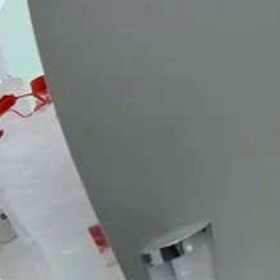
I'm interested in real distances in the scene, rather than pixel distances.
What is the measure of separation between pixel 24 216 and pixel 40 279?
41.0 cm

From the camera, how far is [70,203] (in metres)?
0.282

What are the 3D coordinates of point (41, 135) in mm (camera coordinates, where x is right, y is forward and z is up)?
(-141, 275, 11)

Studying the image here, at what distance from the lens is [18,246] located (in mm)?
776

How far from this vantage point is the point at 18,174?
27.9 centimetres

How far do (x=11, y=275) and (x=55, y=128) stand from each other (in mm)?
689

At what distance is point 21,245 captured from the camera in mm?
779

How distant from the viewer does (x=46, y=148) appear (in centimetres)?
27.3

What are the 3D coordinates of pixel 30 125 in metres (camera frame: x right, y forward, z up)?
(-0.163, 0.286, 0.028)

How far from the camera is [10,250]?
75.5 cm

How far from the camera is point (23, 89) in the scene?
1.199 meters

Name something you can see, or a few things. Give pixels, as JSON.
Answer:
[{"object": "small metal handle", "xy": [177, 260]}, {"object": "broad pale panel", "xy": [200, 89]}]

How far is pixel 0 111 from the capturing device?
283mm
